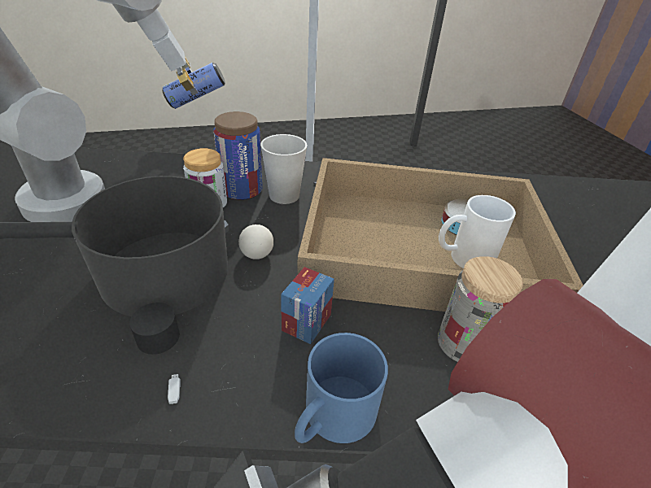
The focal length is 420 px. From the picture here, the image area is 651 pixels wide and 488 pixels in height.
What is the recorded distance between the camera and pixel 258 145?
0.784 meters

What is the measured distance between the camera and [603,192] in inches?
36.78

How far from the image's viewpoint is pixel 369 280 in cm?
61.1

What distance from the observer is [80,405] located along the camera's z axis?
489 millimetres

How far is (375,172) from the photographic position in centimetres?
82.3

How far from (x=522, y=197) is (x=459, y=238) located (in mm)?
204

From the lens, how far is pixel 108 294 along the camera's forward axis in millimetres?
578

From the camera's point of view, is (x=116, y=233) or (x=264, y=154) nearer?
(x=116, y=233)

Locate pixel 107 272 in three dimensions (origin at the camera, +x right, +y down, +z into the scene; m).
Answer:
(-0.280, 0.037, 0.540)

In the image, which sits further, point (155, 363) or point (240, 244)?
point (240, 244)

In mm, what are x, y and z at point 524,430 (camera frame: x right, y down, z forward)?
(81, 76, 172)

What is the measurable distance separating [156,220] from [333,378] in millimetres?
406

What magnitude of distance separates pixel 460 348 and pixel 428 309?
0.331 feet

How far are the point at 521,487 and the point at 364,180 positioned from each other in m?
0.707

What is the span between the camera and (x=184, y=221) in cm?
72.2

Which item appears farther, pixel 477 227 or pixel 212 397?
pixel 477 227

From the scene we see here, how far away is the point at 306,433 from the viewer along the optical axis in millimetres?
448
